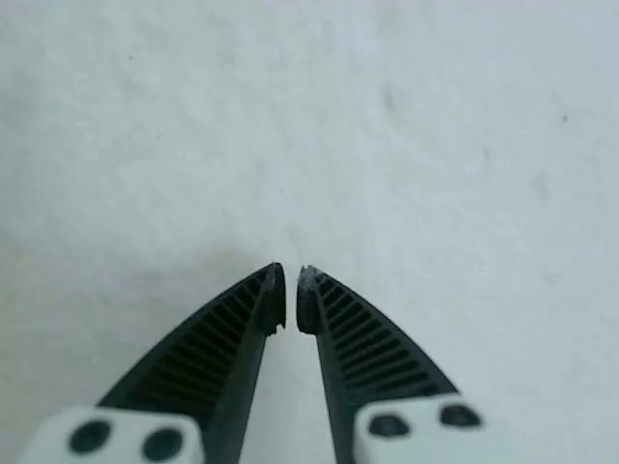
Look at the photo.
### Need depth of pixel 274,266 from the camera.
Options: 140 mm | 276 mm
140 mm

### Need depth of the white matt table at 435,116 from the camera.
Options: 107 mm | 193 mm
193 mm

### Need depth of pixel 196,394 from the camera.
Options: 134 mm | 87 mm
87 mm

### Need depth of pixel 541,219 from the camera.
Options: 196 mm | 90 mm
196 mm

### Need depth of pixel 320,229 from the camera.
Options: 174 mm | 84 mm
174 mm

